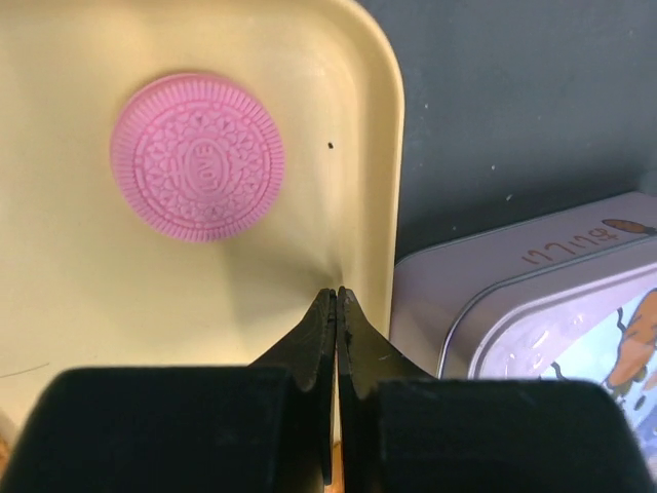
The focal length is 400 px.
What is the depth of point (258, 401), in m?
0.033
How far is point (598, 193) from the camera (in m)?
0.205
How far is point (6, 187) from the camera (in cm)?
9.3
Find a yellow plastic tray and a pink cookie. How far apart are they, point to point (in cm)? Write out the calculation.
Yellow plastic tray: at (101, 290), depth ≈ 11.4 cm
Pink cookie: at (197, 151), depth ≈ 10.2 cm
Difference in the image plane ≈ 4.9 cm
Depth difference = 11.4 - 10.2 = 1.2 cm
Distance = √(difference in the image plane² + depth difference²) = √(4.9² + 1.2²) = 5.0 cm
